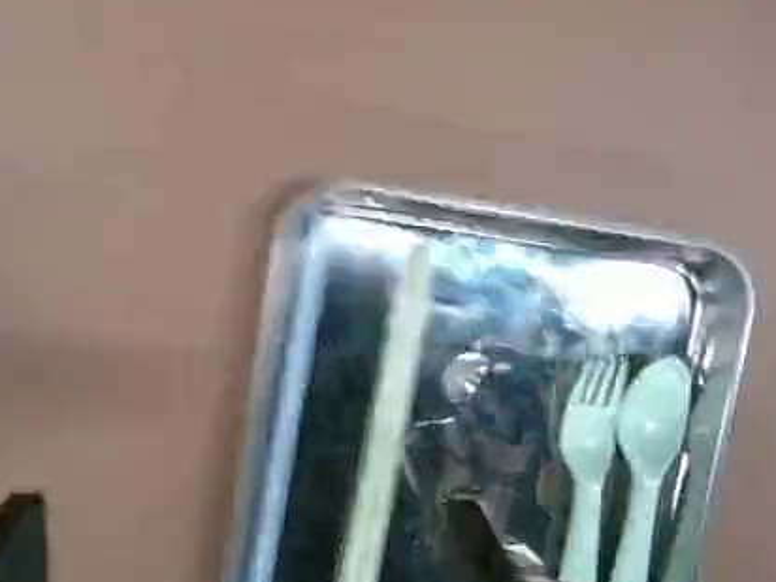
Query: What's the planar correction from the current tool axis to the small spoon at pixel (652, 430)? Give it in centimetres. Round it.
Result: 17 cm to the right, 4 cm down
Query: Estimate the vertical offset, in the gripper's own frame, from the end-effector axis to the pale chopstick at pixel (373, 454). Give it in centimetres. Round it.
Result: 5 cm down
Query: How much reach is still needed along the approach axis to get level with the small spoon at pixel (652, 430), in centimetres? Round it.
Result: 17 cm
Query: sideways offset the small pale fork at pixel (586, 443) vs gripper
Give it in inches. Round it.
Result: 6 in to the right
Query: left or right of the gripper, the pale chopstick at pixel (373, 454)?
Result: right
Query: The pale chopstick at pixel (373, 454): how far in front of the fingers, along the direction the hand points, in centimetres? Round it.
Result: 16 cm
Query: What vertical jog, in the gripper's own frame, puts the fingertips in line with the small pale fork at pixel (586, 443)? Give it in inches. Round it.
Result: 2 in down
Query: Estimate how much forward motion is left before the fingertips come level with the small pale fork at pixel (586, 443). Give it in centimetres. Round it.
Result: 17 cm
